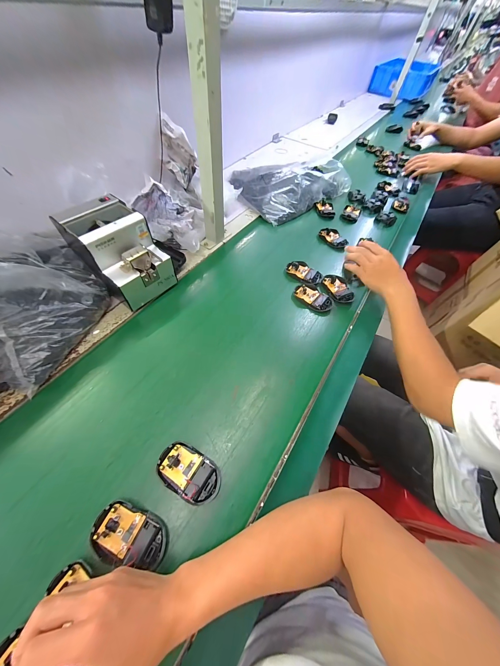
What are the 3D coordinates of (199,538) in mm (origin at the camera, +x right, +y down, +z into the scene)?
(-69, 279, 309)

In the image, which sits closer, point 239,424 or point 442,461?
point 239,424

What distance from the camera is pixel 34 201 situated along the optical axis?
489 mm

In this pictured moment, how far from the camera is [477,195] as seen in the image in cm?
120.7

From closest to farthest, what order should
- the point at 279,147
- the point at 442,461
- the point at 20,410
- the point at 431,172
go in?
the point at 20,410 < the point at 442,461 < the point at 431,172 < the point at 279,147

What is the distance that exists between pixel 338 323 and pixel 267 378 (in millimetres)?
221

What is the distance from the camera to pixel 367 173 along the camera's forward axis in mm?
983

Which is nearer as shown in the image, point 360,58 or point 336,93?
point 336,93

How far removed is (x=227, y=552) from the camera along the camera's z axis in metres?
0.262

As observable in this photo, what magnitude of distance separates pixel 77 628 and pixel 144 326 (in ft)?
1.320

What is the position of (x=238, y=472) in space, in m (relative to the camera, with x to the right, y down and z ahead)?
(-0.018, 0.215, 0.351)

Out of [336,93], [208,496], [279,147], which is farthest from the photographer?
[336,93]

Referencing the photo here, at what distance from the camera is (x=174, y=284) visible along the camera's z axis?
1.767 ft

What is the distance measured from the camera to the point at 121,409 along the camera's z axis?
387 mm

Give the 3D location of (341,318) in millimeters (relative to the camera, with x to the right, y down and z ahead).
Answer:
(216, -34, 538)

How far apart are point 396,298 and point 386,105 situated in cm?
211.4

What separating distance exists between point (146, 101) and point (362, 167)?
906 millimetres

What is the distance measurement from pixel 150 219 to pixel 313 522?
74.0cm

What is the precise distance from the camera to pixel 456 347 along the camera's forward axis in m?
0.796

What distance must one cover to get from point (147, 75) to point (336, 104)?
1.600m

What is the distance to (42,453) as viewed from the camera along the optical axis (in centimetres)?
34.3

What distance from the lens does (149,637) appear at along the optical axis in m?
0.203

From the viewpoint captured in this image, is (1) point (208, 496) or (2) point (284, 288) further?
(2) point (284, 288)
